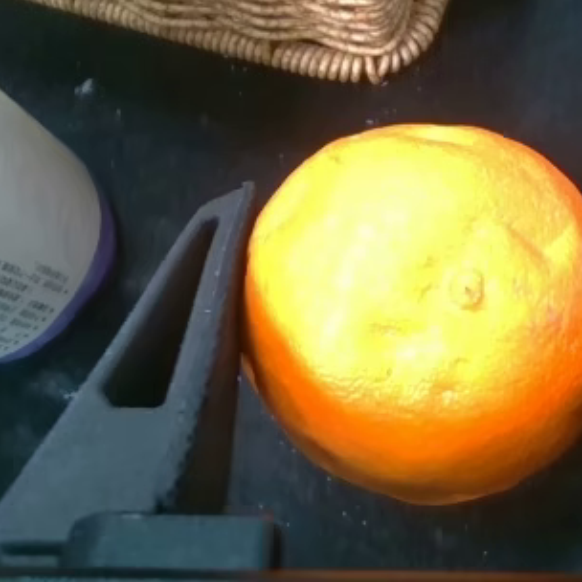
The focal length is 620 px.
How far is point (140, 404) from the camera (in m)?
0.091
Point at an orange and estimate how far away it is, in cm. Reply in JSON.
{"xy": [433, 297], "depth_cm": 9.6}
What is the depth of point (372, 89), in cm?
17.8
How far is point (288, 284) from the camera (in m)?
0.102
